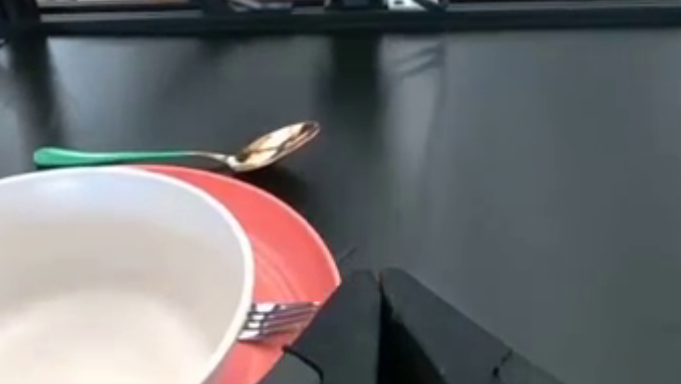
Which of these two is further from the camera: the point at (563, 83), the point at (258, 202)? Return JSON. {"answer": "point at (563, 83)"}
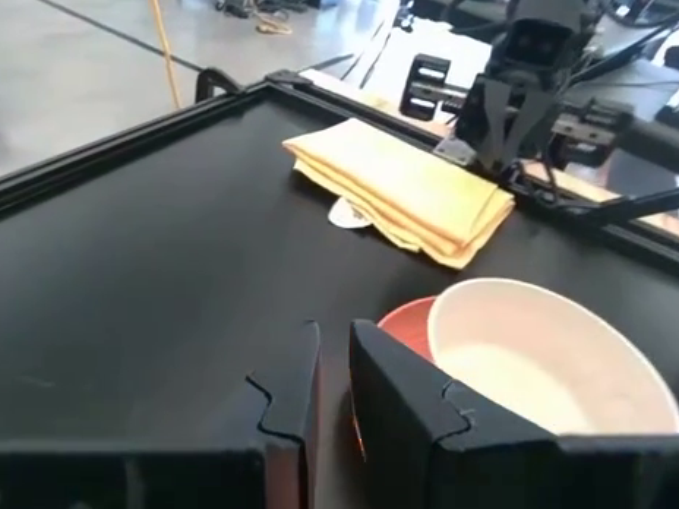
Which of these two is further from the camera: the point at (106, 92), the point at (534, 56)? Return JSON. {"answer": "point at (106, 92)"}
